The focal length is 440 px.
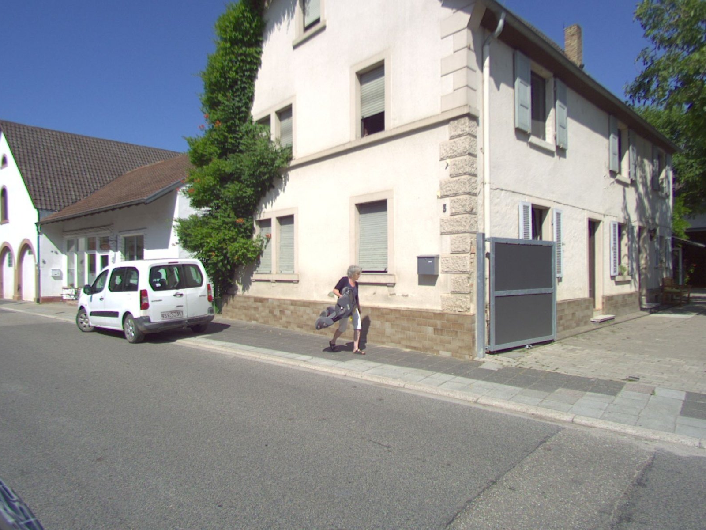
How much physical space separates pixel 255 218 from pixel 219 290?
2.69 m

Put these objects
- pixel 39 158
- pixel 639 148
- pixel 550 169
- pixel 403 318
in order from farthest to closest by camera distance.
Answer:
pixel 39 158, pixel 639 148, pixel 550 169, pixel 403 318

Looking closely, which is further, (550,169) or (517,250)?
(550,169)

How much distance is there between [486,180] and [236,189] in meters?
6.87

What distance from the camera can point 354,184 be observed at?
29.7ft

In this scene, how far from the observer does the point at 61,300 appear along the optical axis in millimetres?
22000

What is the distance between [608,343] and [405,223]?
4.13m

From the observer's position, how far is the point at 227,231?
11854 mm

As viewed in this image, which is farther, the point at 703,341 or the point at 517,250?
the point at 703,341

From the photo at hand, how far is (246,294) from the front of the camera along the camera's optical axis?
40.0 ft

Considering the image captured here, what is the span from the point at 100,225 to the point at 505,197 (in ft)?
60.0

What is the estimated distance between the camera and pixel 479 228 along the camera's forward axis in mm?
7293

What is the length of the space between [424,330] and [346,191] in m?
3.36

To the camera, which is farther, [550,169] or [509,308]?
[550,169]

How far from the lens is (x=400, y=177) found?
8.11 meters

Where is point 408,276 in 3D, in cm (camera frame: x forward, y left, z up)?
(800, -100, -20)

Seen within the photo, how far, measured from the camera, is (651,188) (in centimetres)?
1486

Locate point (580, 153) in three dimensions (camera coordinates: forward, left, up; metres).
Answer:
(10.39, -5.27, 2.53)

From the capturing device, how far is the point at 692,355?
703 centimetres

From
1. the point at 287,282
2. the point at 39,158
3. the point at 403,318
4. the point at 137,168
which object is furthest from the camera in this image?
the point at 137,168

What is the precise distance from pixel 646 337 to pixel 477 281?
422 cm

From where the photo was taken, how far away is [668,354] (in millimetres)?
7061

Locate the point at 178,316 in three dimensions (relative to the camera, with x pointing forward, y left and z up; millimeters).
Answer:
(9479, 3804, -1087)
